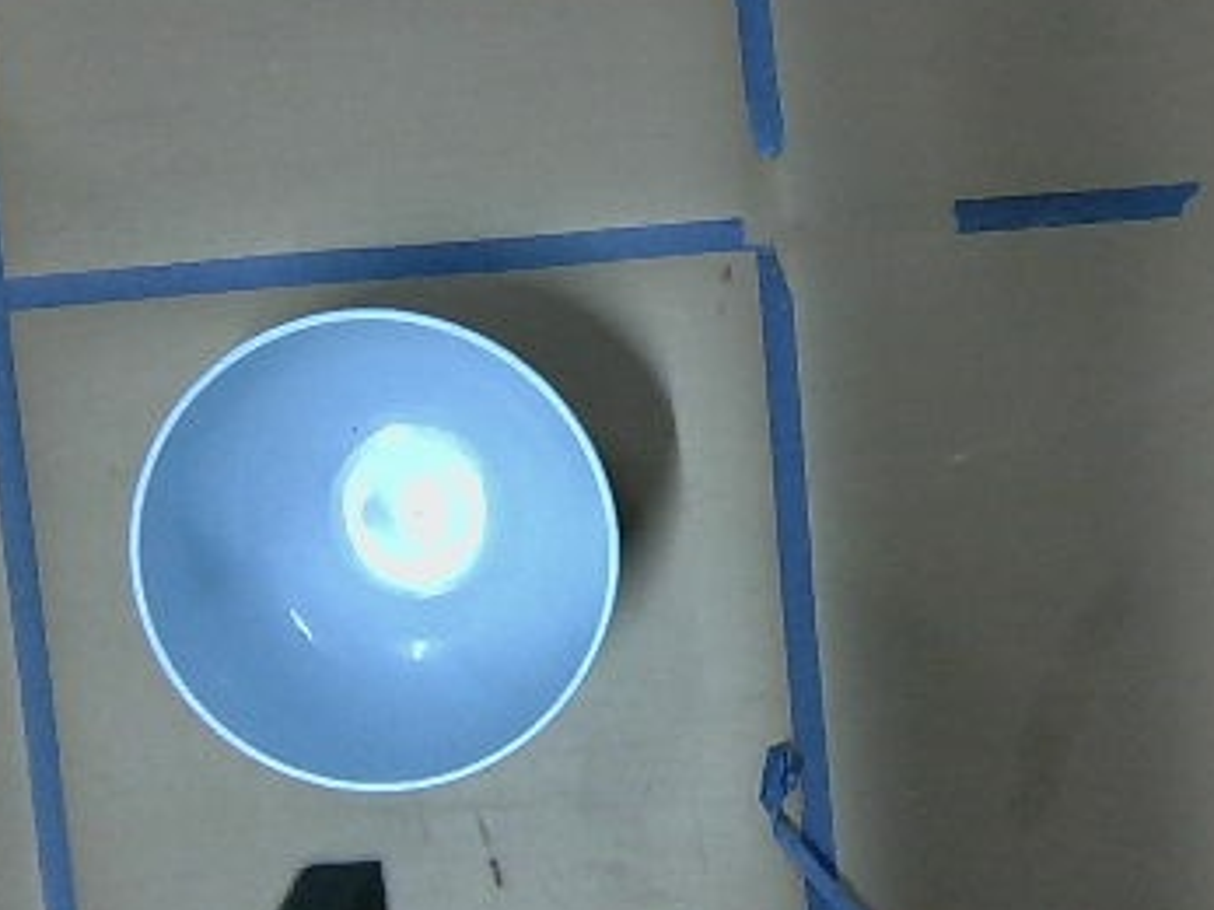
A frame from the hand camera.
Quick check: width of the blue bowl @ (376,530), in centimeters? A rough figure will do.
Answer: 14
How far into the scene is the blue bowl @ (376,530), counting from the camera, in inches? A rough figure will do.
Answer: 20
